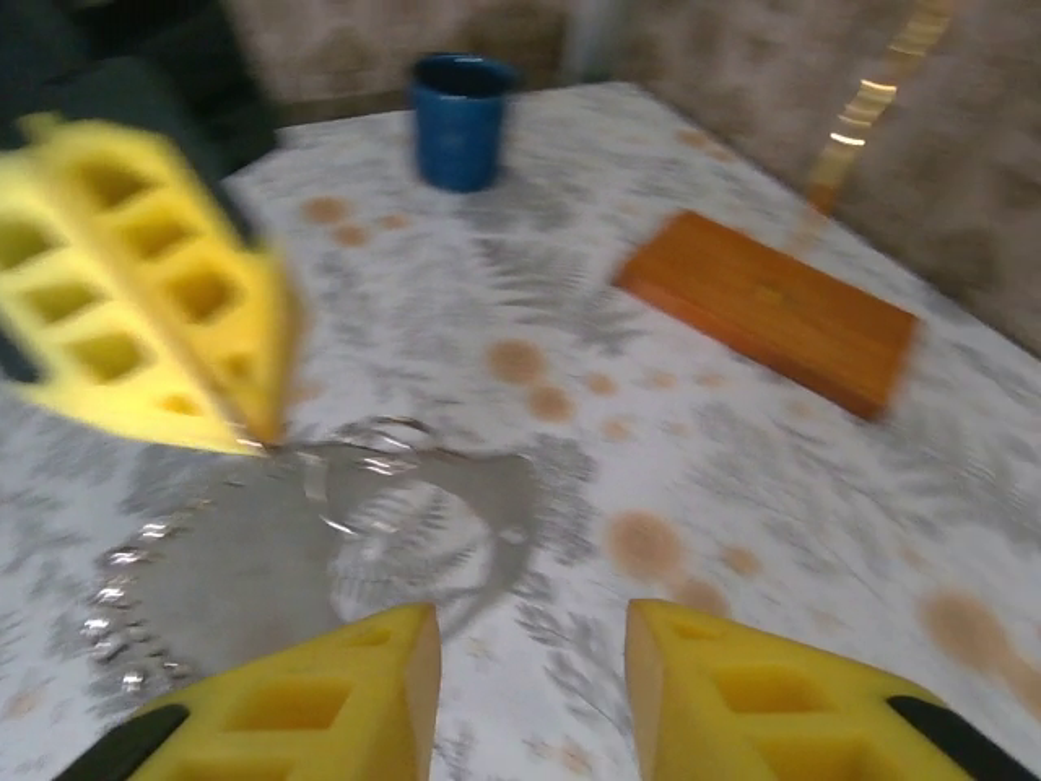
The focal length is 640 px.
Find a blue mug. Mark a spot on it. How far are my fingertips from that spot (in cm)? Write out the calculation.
Where the fingertips would meet: at (533, 632), depth: about 9.3 cm
Blue mug: at (452, 121), depth: about 49.3 cm
Forward = object depth - fingertip depth = 49.3 - 9.3 = 40.0 cm
Right of the fingertips: about -5.7 cm
Down from the fingertips: about -24.5 cm
Straight-line distance = sqrt(forward^2 + right^2 + down^2) = sqrt(40.0^2 + (-5.7)^2 + (-24.5)^2) = 47.3 cm
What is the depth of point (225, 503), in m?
0.322
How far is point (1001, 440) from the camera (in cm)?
42.9
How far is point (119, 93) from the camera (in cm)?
11.1
